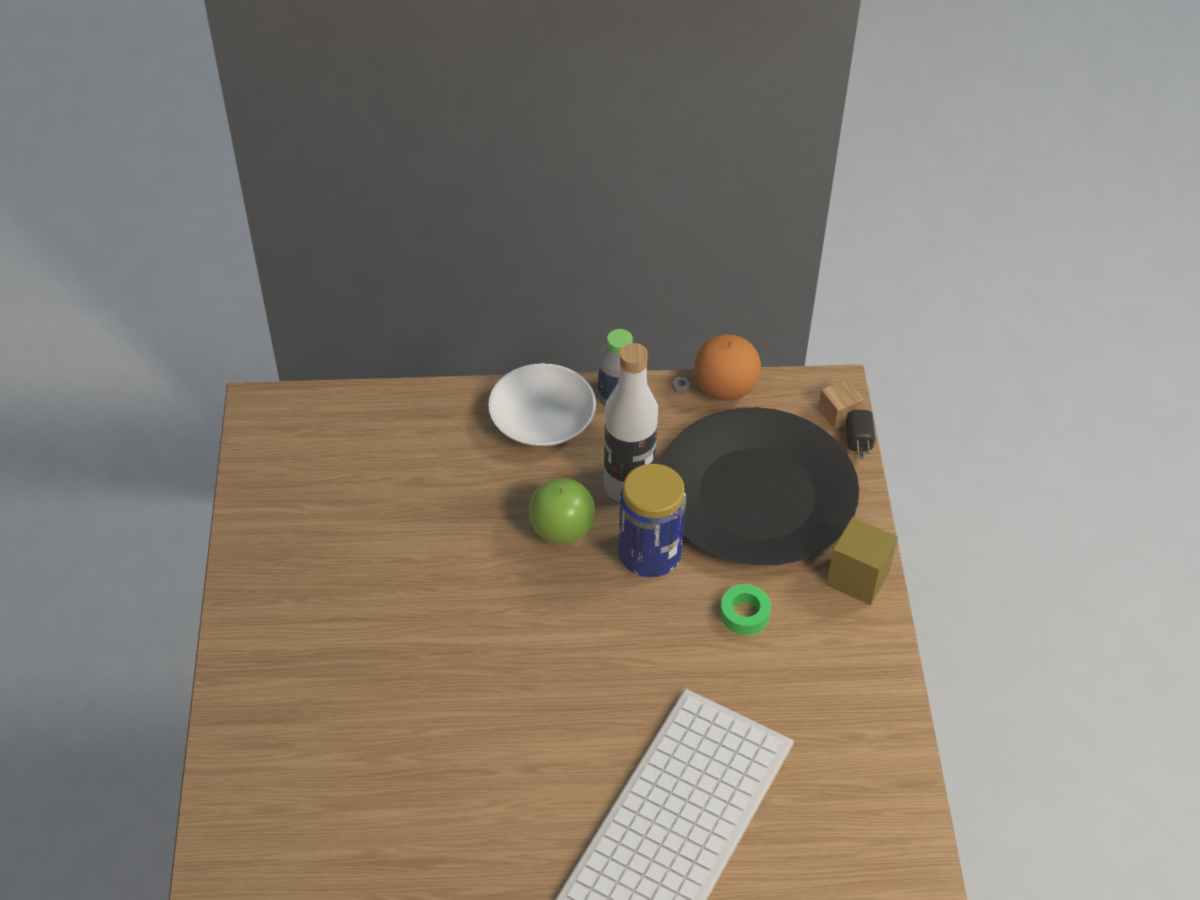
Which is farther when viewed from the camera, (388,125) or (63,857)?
(63,857)

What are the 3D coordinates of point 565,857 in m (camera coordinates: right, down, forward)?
(-0.035, 0.415, 1.776)

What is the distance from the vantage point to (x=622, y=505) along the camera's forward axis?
6.315 ft

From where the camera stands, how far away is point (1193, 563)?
2904 mm

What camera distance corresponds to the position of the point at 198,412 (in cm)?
308.6

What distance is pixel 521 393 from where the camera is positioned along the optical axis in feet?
7.079

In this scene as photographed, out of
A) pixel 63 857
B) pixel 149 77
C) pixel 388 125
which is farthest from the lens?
pixel 149 77

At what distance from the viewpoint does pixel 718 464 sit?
2096 millimetres

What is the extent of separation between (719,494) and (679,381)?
18.1 cm

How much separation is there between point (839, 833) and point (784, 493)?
0.440 metres

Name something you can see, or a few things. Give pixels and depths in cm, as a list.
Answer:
- plate (763, 485): 207.7 cm

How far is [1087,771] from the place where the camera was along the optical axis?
265.6cm

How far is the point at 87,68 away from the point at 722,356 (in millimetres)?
2109

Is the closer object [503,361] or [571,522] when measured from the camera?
[571,522]

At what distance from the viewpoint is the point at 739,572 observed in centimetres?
200.2

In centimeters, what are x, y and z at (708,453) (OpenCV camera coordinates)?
(13.1, 0.4, 210.2)

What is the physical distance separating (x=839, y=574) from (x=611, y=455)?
292mm

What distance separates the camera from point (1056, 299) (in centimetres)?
328.6
